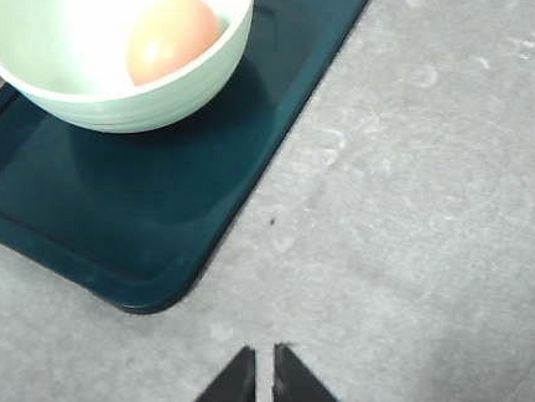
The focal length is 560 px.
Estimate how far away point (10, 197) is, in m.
0.29
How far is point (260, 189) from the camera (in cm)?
28.2
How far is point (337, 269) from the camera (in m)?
0.26
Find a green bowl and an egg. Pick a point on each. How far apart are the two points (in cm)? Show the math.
Green bowl: at (63, 6), depth ≈ 30.4 cm
Egg: at (176, 29), depth ≈ 27.9 cm
Difference across the image ≈ 6.8 cm
Depth difference = 30.4 - 27.9 = 2.5 cm
Straight-line distance = sqrt(difference across the image^2 + depth difference^2) = sqrt(6.8^2 + 2.5^2) = 7.2 cm
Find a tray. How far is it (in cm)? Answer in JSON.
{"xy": [126, 212], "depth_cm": 28.1}
